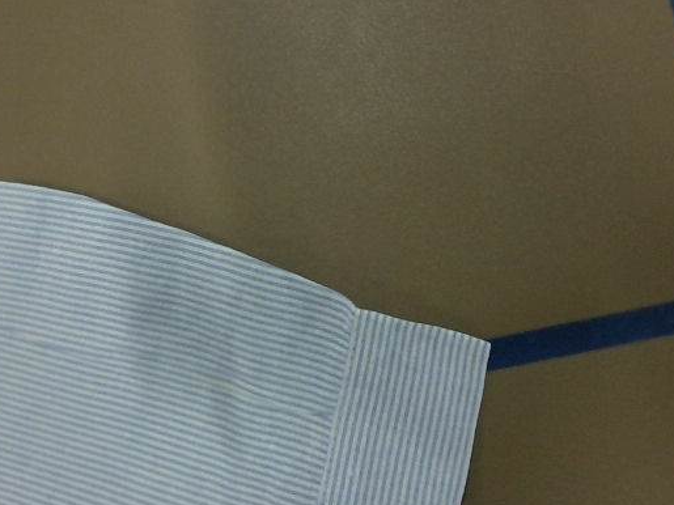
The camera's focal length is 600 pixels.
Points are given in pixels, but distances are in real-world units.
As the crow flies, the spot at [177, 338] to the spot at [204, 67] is 10 centimetres.
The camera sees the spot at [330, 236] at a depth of 20 centimetres.
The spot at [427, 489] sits 19 centimetres from the camera.
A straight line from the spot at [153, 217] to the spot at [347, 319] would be 8 centimetres long.
